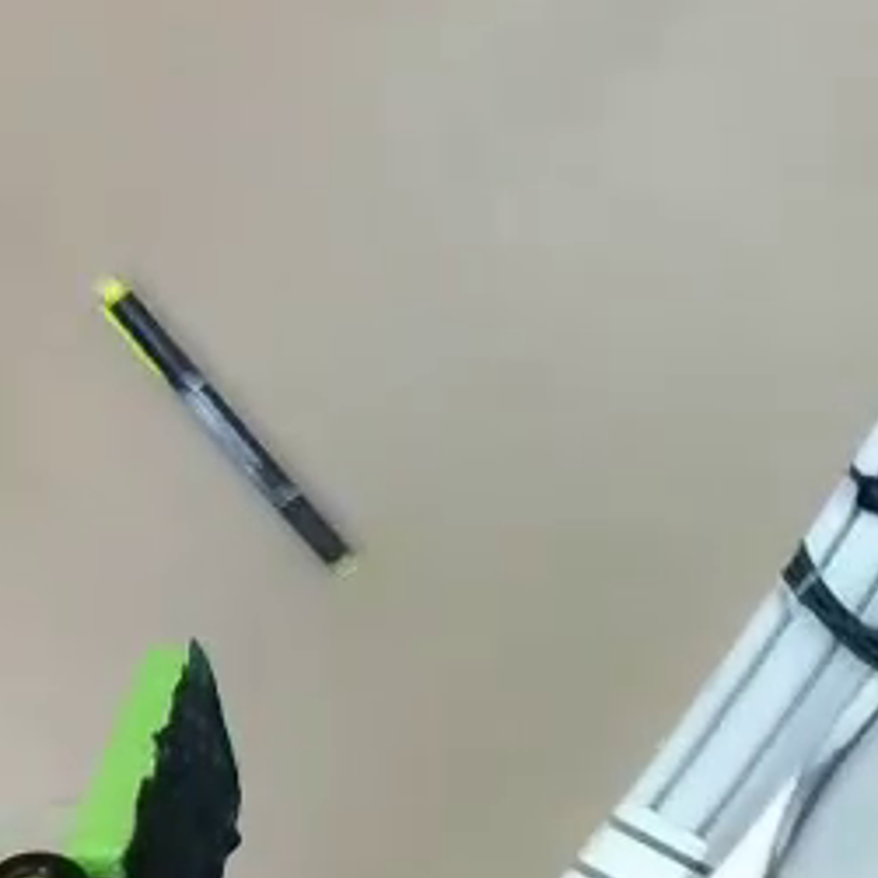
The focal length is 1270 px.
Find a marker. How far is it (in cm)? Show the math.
Pixel: (120, 299)
Edges: (103, 284), (342, 568)
Apparent size = sqrt((342 - 103)**2 + (568 - 284)**2) = 371 px
Actual size ~ 13.2 cm
Depth = focal length * actual size / apparent size = 1270 * 13.2 / 371 = 45.2 cm
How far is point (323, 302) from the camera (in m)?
0.448
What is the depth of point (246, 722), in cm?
44.0
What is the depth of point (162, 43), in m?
0.450
